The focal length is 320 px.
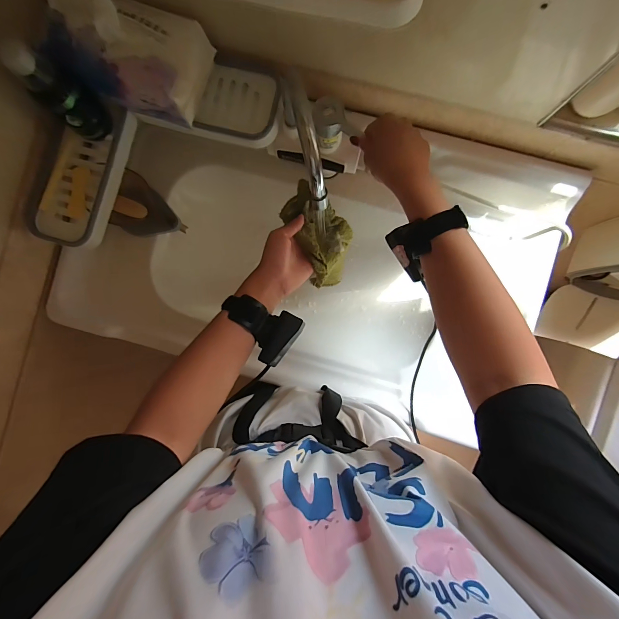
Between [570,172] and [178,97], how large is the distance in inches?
22.22

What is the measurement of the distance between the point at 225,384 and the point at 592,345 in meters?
0.84

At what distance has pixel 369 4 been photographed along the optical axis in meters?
0.20

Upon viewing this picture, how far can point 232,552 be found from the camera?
7.54 inches

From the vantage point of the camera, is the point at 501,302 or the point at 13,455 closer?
the point at 501,302

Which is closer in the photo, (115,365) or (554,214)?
(554,214)

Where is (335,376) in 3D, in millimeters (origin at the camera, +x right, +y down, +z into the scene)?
(47, 119, 567)

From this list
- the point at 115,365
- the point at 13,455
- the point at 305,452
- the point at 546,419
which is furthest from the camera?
the point at 115,365

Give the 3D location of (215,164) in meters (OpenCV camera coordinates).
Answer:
(-0.176, -0.271, 0.600)

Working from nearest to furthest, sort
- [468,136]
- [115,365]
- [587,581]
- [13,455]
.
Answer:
[587,581], [468,136], [13,455], [115,365]

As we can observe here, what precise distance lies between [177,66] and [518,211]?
55.4cm

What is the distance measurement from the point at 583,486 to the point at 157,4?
2.035 ft

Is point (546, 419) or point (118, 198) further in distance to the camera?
point (118, 198)

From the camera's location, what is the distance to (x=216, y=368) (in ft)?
1.17

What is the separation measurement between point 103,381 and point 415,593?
73.0 cm

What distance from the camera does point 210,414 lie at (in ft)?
1.14

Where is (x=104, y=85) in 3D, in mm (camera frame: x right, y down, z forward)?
(-283, -309, 442)

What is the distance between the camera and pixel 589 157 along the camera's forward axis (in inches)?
17.89

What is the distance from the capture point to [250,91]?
464mm

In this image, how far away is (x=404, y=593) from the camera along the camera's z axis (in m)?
0.18

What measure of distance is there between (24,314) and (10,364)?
3.28 inches

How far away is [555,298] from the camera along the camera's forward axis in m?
0.73

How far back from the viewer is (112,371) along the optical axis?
710mm
